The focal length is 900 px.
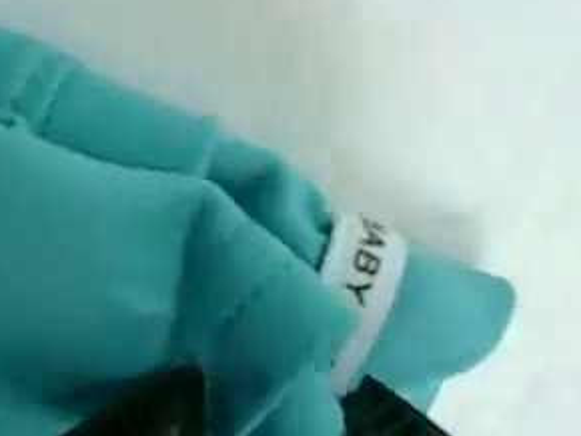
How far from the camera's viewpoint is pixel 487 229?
131mm

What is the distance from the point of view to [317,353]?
0.120 metres

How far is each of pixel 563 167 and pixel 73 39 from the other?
2.72 inches

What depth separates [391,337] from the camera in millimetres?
125

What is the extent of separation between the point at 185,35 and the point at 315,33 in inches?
0.68

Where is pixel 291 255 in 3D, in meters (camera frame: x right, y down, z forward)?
(0.000, 0.005, 0.118)

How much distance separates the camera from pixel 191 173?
0.120 meters

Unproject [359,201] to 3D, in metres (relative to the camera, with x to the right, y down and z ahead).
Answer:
(0.010, -0.002, 0.128)

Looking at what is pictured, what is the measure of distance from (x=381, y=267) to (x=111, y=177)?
38 millimetres

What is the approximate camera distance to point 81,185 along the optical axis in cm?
11.7

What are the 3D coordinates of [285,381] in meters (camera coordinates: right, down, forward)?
(-0.001, 0.022, 0.121)

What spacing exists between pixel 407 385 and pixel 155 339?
0.120 ft

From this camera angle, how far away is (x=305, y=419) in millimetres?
123

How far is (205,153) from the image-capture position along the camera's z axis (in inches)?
4.74

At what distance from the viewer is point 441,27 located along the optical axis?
0.122m

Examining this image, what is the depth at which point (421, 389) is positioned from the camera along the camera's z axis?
0.131 metres

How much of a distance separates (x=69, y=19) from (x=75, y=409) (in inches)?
2.13
